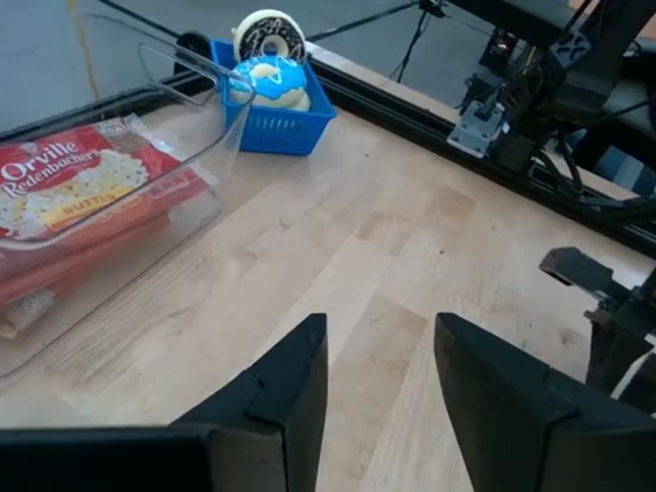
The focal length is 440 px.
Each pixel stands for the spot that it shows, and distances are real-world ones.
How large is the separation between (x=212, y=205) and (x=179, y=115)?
0.169m

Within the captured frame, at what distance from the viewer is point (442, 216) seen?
461 millimetres

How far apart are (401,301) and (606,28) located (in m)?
0.351

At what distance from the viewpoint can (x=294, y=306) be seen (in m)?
0.323

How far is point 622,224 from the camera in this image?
1.691ft

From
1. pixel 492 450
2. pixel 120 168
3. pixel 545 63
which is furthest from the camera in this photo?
pixel 545 63

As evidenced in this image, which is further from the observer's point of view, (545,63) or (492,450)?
(545,63)

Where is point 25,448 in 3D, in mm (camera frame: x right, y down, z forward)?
(-24, 16, 35)

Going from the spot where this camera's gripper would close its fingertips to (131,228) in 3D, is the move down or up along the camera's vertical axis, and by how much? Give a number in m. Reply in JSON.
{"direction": "up", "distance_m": 0.032}

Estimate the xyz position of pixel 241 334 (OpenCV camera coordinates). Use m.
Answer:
(-0.057, 0.058, 0.294)

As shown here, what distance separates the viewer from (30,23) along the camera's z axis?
90.31 inches

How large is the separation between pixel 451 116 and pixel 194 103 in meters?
0.362

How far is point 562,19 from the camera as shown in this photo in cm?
78.3

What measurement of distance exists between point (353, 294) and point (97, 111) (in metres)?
0.287

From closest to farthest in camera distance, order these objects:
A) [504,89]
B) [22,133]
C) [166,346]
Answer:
[166,346] < [22,133] < [504,89]

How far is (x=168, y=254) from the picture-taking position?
0.329m

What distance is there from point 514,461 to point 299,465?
34mm

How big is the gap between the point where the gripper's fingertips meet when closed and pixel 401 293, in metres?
0.258

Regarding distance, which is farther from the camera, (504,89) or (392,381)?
(504,89)

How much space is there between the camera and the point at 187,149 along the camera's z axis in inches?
16.97

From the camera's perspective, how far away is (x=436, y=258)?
0.406 meters

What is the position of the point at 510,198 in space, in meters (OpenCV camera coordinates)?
(0.220, -0.057, 0.527)

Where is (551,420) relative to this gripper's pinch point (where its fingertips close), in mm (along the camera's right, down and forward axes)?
(17, 3, -52)

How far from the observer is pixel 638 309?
0.285 metres

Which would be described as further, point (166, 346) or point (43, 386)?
point (166, 346)

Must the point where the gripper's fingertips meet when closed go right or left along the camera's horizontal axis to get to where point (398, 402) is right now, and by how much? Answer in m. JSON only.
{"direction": "right", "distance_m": 0.033}

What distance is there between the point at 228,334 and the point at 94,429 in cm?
26.4
